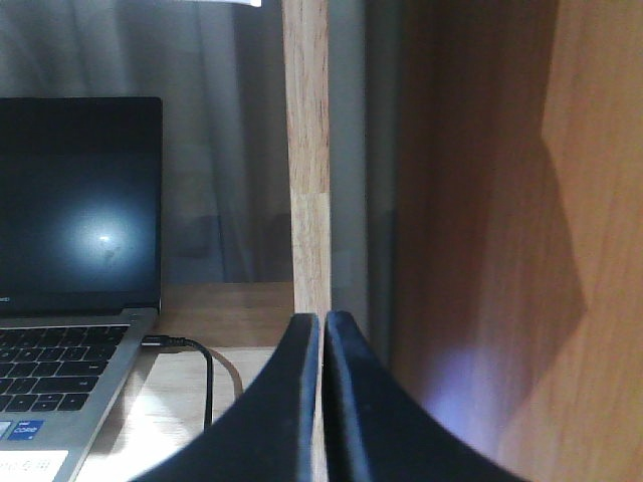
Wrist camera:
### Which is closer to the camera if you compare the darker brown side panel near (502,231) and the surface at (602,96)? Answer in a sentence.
Depth-wise, of the darker brown side panel near (502,231) and the surface at (602,96), the nearer is the surface at (602,96).

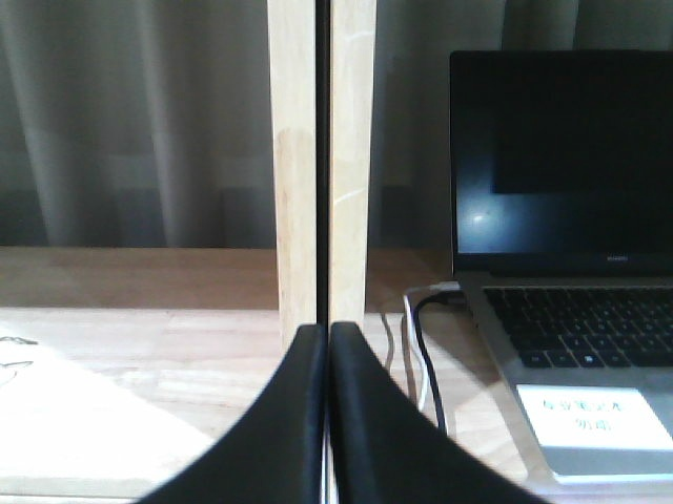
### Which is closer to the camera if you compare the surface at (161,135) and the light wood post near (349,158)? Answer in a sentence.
Depth-wise, of the surface at (161,135) and the light wood post near (349,158), the nearer is the light wood post near (349,158).

